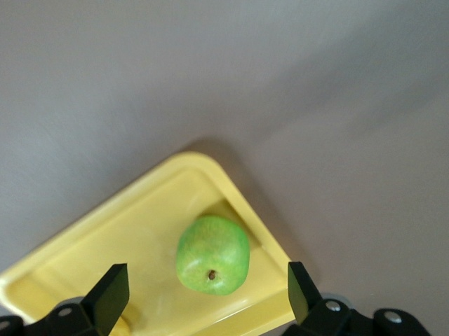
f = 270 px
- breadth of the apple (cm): 7.1
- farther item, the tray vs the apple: tray
